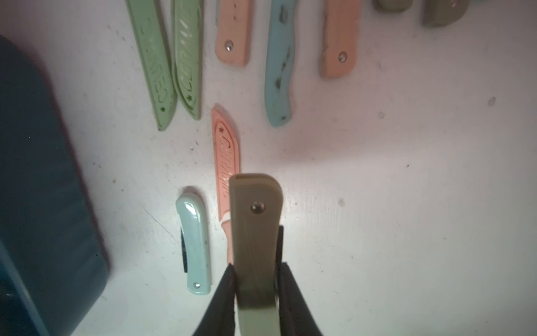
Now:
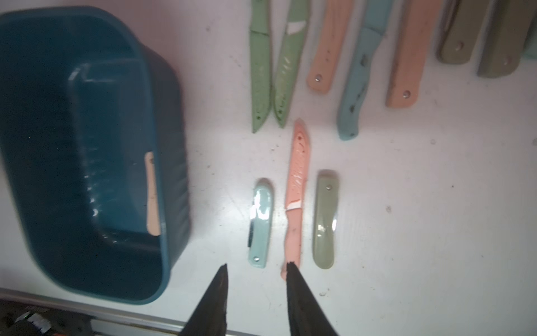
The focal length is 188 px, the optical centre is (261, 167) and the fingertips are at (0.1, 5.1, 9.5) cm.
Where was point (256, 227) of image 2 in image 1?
[188, 249]
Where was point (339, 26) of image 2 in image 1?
out of view
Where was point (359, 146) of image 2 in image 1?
[296, 130]
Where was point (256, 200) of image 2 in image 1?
[182, 215]
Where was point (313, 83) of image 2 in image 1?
[223, 53]
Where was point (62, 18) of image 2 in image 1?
out of view
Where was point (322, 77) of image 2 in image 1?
[234, 44]
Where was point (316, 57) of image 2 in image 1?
[221, 16]
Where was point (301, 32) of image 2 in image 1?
out of view
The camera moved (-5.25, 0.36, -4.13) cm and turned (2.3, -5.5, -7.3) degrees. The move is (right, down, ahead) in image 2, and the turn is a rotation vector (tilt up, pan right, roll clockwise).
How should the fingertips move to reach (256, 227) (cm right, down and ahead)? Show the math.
In image 1: (188, 249)
Lens distortion: small
Without the rotation = (188, 249) rotated by (-2.3, 5.5, 7.3) degrees = (197, 246)
Disparity in x = 197 - 256 = -59 px
Pixels from centre = 197 - 261 = -64 px
Depth = (focal length * move right - pixels from centre * move ahead) / disparity = (188 * (-5.25) - (-64) * (-4.13)) / (-59) = (-987 - 264.32) / (-59) = -1251.32 / (-59) = 21.2 cm
Right of the camera ~ -0.5 cm
Down from the camera ~ 6.3 cm
Offset = (right, down, depth) - fingertips = (-0.5, 6.3, 21.2) - (0.1, 5.1, 9.5) = (-0.6, 1.2, 11.7) cm
If I closed now, would that point be between the fingertips? no
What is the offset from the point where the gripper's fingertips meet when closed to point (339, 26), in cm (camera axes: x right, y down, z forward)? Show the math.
In image 1: out of view, so can't triangulate
Depth ~ 16.1 cm
Right of the camera ~ 6.7 cm
Down from the camera ~ -11.3 cm
Offset = (right, down, depth) - fingertips = (6.7, -11.3, 16.1) - (0.1, 5.1, 9.5) = (6.6, -16.4, 6.6) cm
If I closed now, would that point be between the fingertips? no
